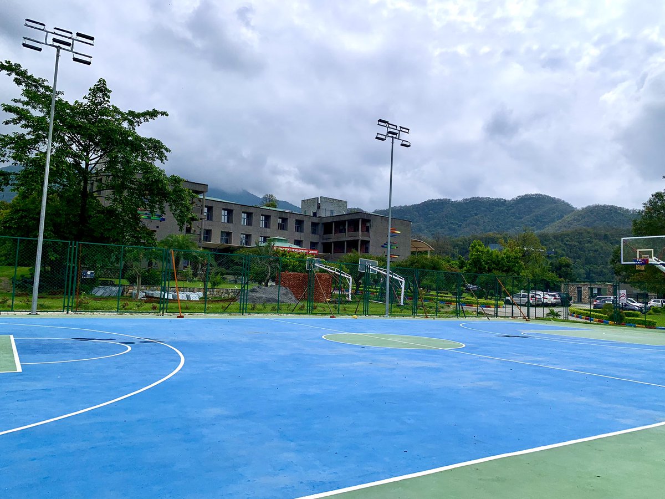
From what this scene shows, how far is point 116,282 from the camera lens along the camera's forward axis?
25.3m

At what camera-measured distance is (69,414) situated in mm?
5570

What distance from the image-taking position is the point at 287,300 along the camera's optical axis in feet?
99.8

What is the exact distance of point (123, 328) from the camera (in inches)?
578

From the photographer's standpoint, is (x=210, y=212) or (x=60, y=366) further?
(x=210, y=212)

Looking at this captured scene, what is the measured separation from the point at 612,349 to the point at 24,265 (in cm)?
2281

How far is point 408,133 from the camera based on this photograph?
2614 centimetres

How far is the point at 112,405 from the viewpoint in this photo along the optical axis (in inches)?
238

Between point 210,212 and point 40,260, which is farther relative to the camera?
point 210,212

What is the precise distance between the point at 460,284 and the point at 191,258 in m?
15.7

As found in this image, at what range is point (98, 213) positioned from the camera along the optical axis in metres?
29.3

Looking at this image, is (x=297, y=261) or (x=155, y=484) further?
(x=297, y=261)

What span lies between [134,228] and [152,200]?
1965 mm

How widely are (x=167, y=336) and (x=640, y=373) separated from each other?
11.0 meters

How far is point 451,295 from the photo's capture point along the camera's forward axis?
30.5m

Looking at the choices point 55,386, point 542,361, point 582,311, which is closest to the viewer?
point 55,386

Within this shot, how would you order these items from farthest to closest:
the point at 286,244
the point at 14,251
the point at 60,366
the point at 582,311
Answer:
1. the point at 286,244
2. the point at 582,311
3. the point at 14,251
4. the point at 60,366

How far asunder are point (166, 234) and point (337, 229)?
25.7m

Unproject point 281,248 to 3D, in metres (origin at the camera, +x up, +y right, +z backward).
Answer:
(0.14, -5.25, -51.81)

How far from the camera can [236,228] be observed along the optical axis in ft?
227

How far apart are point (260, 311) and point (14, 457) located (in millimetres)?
20173

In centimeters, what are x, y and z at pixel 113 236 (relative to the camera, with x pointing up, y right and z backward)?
(74, -1246, -2847)

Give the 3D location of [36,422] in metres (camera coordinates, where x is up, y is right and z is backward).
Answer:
(-1.80, -3.08, -5.21)
